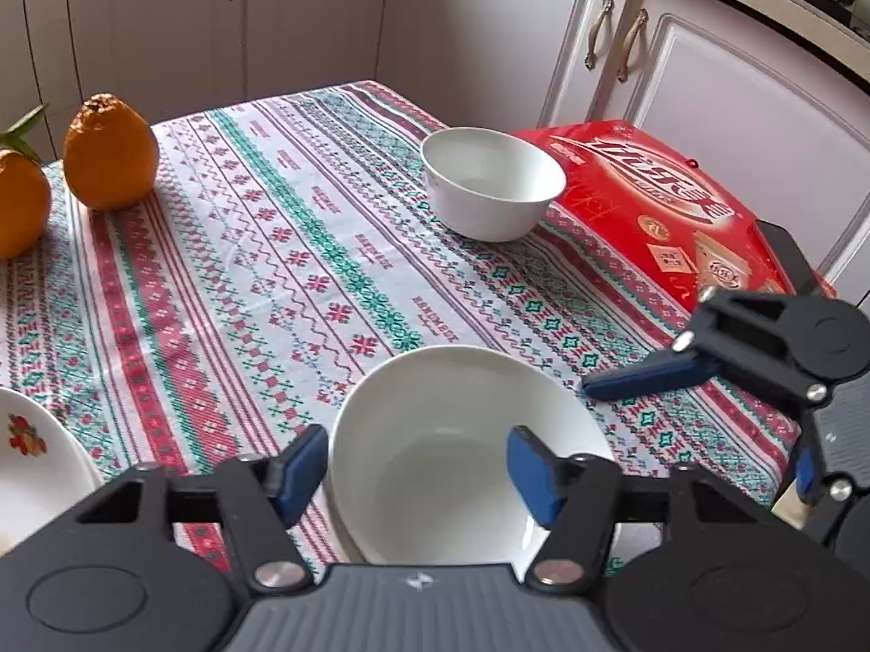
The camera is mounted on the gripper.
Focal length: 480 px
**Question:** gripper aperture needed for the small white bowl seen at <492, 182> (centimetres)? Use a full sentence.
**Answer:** The physical width of the small white bowl seen at <492, 182> comes out to 8.8 cm.

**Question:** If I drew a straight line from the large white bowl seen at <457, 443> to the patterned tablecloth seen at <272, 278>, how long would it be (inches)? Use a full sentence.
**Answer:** The actual distance between the large white bowl seen at <457, 443> and the patterned tablecloth seen at <272, 278> is close to 6.9 in.

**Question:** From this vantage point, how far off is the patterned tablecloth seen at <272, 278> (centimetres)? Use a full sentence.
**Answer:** Seen from the camera, the patterned tablecloth seen at <272, 278> lies at a depth of 29.8 cm.

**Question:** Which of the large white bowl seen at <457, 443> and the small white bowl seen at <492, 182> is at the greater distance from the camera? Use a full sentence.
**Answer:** Of the large white bowl seen at <457, 443> and the small white bowl seen at <492, 182>, the one with the larger depth is the small white bowl.

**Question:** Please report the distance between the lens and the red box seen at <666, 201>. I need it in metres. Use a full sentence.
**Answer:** The red box seen at <666, 201> lies at roughly 0.484 m from the camera.

